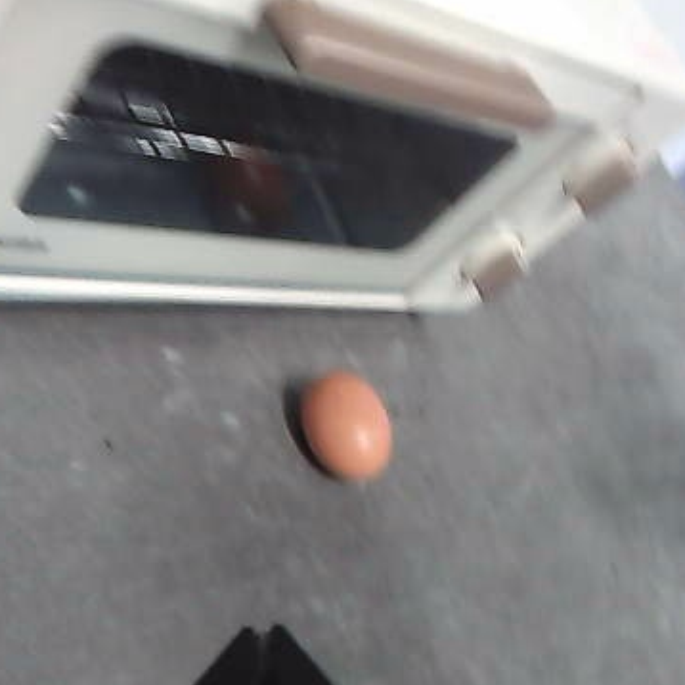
left/right distance from the fingertips to the egg @ (349, 423)
(in cm) -> Right by 4.2 centimeters.
With 39 centimeters more along my pointing direction, would I still be short of the egg @ (349, 423)? (yes/no) -> No.
